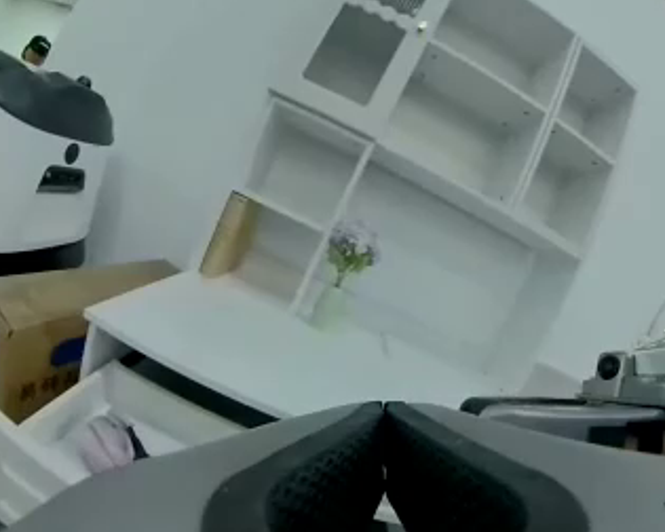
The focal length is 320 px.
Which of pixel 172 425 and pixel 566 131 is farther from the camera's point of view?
pixel 566 131

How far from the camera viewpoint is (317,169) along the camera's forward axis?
1.04 metres

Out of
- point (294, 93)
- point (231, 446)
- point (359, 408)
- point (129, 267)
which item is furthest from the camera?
point (129, 267)

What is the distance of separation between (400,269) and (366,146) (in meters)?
0.46

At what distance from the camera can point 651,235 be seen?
1.02m

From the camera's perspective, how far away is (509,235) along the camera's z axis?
3.399ft

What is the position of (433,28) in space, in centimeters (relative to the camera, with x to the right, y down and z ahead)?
(26.0, -65.8, 71.8)

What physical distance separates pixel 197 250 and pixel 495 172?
37.98 inches

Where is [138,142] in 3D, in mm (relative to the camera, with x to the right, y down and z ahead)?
(-726, -443, 1065)

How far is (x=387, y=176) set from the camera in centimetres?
104.2

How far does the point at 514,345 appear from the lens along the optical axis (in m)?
0.99

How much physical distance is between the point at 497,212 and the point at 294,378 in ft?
2.33

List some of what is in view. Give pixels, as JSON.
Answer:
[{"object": "drawer", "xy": [45, 438]}]

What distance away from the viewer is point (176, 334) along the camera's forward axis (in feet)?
1.82

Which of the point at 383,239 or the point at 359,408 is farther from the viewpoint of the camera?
the point at 383,239

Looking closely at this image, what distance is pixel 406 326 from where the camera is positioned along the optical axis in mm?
1111

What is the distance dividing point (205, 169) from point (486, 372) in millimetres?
1252

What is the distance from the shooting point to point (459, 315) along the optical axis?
1.10 metres
